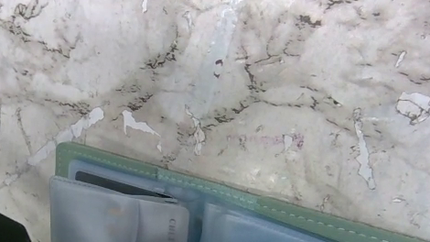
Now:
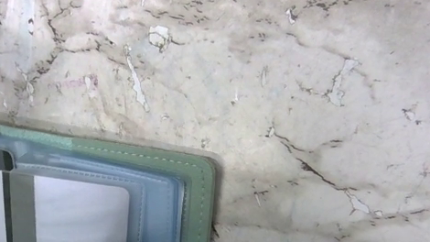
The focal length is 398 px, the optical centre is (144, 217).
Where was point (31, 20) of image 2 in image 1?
[220, 61]
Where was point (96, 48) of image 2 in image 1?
[311, 105]
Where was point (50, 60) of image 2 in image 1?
[238, 110]
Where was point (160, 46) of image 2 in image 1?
[413, 117]
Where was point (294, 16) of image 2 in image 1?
out of view
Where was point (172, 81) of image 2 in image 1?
[421, 160]
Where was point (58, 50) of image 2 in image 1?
[251, 100]
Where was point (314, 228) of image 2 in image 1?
out of view
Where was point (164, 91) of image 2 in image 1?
[405, 169]
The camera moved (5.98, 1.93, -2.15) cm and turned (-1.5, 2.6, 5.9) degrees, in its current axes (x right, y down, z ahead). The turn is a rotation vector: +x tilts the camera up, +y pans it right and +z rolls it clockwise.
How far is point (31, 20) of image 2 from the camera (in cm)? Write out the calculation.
Match in image 1: (220, 61)
Lens distortion: small
With the camera's turn undone = (220, 61) rotated by (1.5, -2.6, -5.9) degrees = (185, 44)
Parallax in x = 185 - 31 = 154 px
Pixels from centre = 185 - 144 = 41 px
Depth = (focal length · move right - pixels from centre · move ahead) / parallax = (398 · 5.98 - 41 · (-2.15)) / 154 = (2380.04 - (-88.15)) / 154 = 2468.19 / 154 = 16.0 cm
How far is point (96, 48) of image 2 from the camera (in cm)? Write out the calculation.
Match in image 1: (311, 105)
Lens distortion: small
With the camera's turn undone = (311, 105) rotated by (1.5, -2.6, -5.9) degrees = (279, 80)
Parallax in x = 279 - 96 = 183 px
Pixels from centre = 279 - 144 = 135 px
Depth = (focal length · move right - pixels from centre · move ahead) / parallax = (398 · 5.98 - 135 · (-2.15)) / 183 = (2380.04 - (-290.25)) / 183 = 2670.29 / 183 = 14.6 cm
